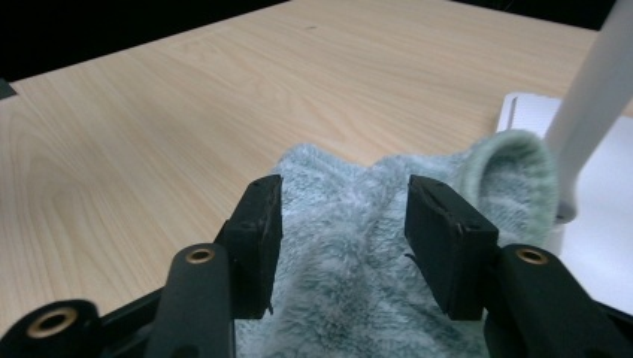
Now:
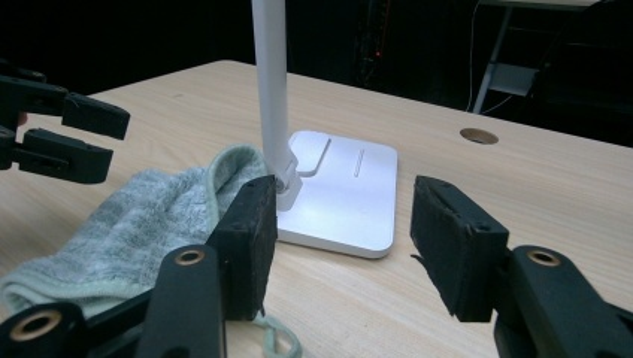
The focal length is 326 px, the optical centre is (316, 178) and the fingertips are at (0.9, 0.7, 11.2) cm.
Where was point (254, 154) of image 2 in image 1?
[535, 153]
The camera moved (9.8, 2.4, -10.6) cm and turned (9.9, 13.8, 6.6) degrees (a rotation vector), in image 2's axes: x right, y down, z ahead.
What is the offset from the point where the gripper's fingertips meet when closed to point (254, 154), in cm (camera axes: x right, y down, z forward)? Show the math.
Match in image 1: (535, 153)
Lens distortion: small
Without the rotation = (535, 153) rotated by (-9.9, -13.8, -6.6) degrees = (434, 191)
Parallax in x = 434 - 254 = 180 px
Pixels from centre = 434 - 316 = 118 px
Depth = (focal length * move right - pixels from centre * move ahead) / parallax = (326 * 9.8 - 118 * (-10.6)) / 180 = (3194.8 - (-1250.8)) / 180 = 4445.6 / 180 = 24.7 cm
Right of the camera = (x - centre x) * depth / focal length = (254 - 316) * 24.7 / 326 = -4.7 cm
Down from the camera = (y - centre y) * depth / focal length = (154 - 178) * 24.7 / 326 = -1.8 cm
From the fingertips = (right, down, depth) - fingertips = (-4.7, -1.8, 24.7) - (0.9, 0.7, 11.2) = (-5.6, -2.5, 13.5) cm
Between the fingers? no
